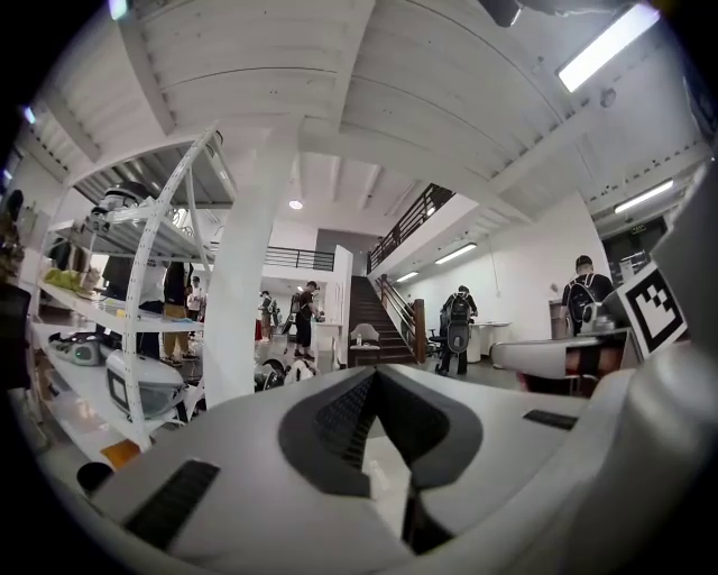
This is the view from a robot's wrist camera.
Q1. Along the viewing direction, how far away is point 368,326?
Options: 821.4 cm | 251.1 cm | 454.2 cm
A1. 251.1 cm

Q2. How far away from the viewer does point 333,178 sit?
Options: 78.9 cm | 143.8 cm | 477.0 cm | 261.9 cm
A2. 477.0 cm

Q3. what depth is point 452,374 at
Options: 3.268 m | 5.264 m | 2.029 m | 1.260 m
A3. 2.029 m

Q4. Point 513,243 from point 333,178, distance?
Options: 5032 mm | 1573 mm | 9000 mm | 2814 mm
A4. 5032 mm

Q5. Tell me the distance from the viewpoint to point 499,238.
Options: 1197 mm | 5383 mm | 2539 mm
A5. 2539 mm

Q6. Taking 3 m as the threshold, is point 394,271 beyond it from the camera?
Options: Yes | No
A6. Yes

